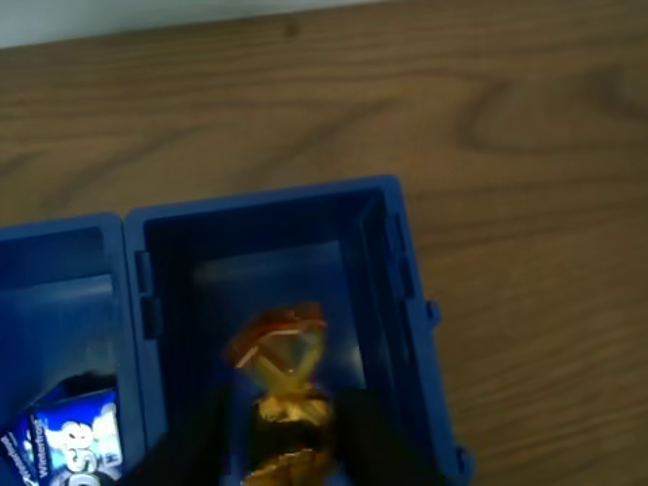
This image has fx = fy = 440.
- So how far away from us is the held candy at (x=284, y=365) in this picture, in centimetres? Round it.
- 9 centimetres.
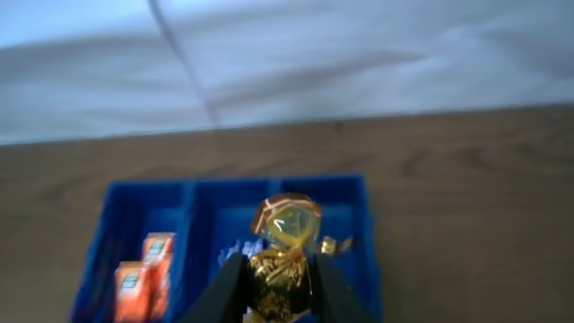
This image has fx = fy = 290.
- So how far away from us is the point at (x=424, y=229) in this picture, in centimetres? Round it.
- 37 centimetres.
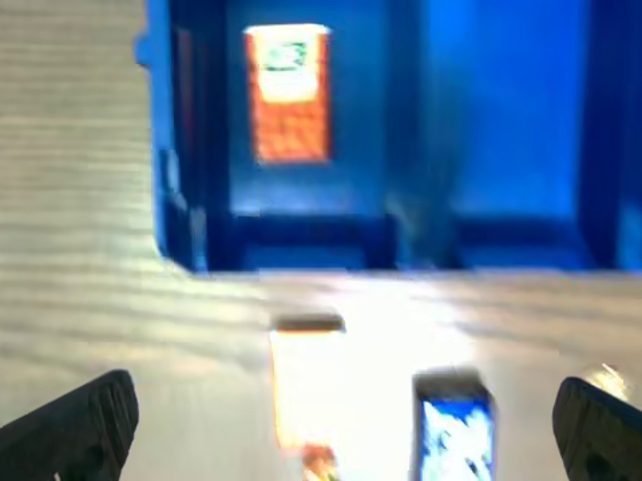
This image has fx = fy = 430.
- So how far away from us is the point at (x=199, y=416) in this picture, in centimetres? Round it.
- 25 centimetres.
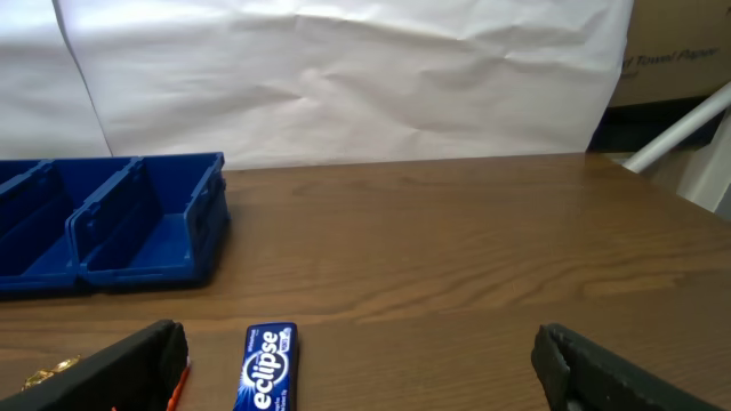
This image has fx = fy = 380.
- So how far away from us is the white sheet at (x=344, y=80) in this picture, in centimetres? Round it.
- 56 centimetres.
